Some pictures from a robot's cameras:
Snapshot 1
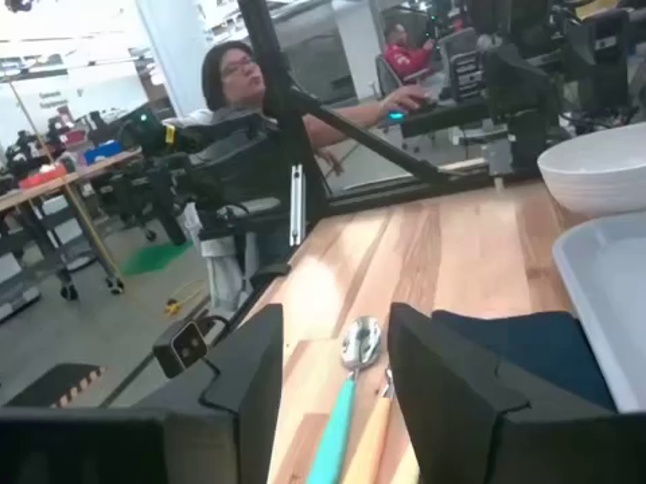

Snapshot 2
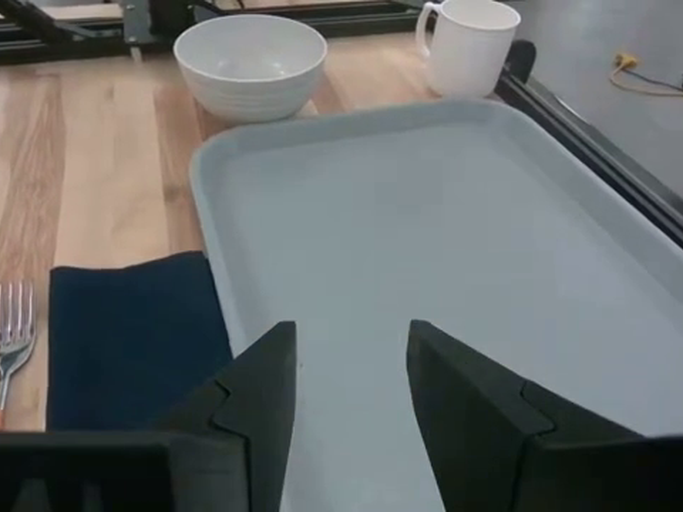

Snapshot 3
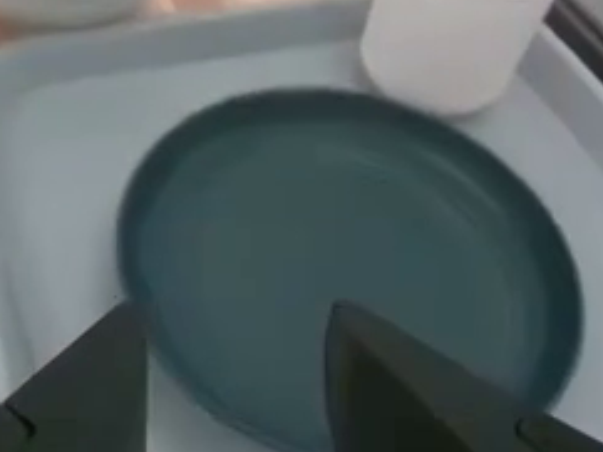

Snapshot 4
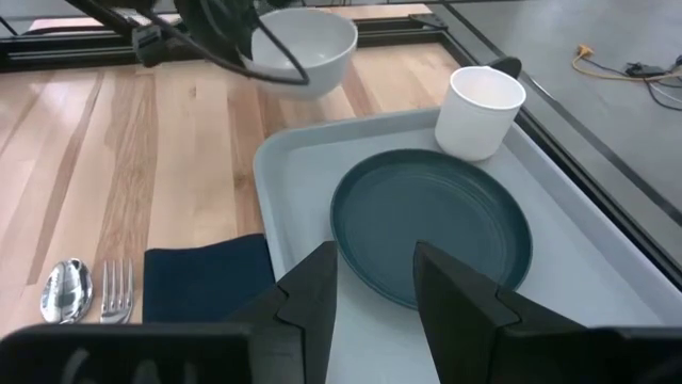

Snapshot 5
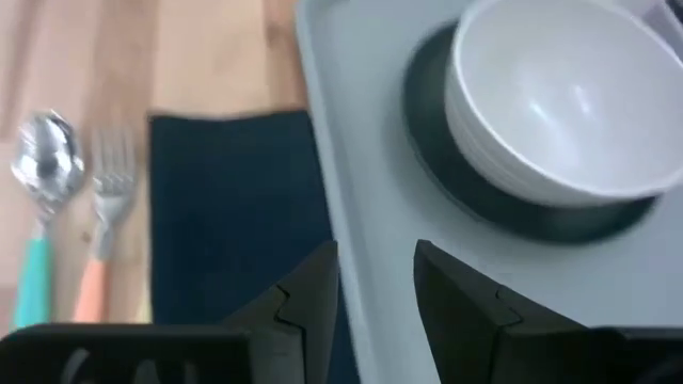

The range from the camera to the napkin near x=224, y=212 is 0.224 m.
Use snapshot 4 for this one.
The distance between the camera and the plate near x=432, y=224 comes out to 0.371 m.
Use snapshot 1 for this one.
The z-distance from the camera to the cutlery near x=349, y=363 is 0.391 m.
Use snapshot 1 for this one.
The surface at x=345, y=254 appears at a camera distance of 0.635 m.
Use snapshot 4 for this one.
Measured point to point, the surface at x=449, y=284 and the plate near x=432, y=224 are 0.302 m apart.
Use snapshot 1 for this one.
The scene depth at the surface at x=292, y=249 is 0.703 m.
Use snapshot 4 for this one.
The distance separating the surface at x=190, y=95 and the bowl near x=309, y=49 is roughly 0.190 m.
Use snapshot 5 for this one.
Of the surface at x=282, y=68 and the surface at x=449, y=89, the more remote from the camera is the surface at x=282, y=68.
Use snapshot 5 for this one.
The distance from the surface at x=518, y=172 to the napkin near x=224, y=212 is 0.179 m.
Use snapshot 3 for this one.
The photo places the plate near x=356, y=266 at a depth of 0.381 m.
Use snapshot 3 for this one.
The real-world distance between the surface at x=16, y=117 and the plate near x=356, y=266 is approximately 0.189 m.
